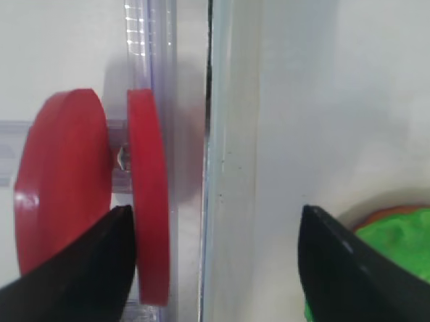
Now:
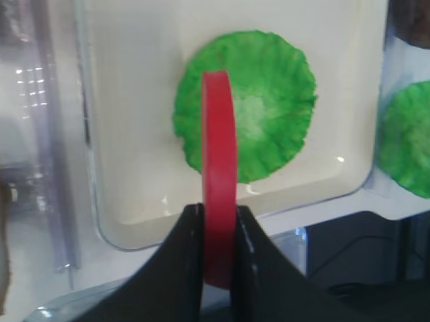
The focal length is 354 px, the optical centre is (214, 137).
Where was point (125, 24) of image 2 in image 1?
[270, 175]
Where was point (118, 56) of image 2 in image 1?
[253, 209]
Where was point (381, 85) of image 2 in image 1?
out of view
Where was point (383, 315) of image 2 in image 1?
out of view
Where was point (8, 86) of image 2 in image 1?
hidden
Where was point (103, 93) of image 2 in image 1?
[226, 247]
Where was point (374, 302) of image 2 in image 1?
out of view
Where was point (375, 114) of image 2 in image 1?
out of view
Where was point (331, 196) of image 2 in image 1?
out of view
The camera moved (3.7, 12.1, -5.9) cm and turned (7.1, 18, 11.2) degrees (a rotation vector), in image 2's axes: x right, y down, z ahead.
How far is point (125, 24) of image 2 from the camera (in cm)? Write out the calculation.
Same point in image 1: (270, 175)
Lens distortion: small
With the camera's turn undone = (270, 175) rotated by (-7.1, -18, -11.2) degrees = (169, 219)
Disparity in y = 219 − 24 = 195 px
Pixels from centre = 219 − 137 = 82 px
Depth = (focal length × move down − pixels from centre × move ahead) ÷ disparity = (354 × 12.1 − 82 × (-5.9)) ÷ 195 = (4283.4 − (-483.8)) ÷ 195 = 4767.2 ÷ 195 = 24.4 cm
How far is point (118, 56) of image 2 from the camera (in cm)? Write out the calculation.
Same point in image 1: (253, 209)
Lens distortion: small
With the camera's turn undone = (253, 209) rotated by (-7.1, -18, -11.2) degrees = (159, 259)
Disparity in y = 259 − 56 = 203 px
Pixels from centre = 259 − 137 = 122 px
Depth = (focal length × move down − pixels from centre × move ahead) ÷ disparity = (354 × 12.1 − 122 × (-5.9)) ÷ 203 = (4283.4 − (-719.8)) ÷ 203 = 5003.2 ÷ 203 = 24.6 cm
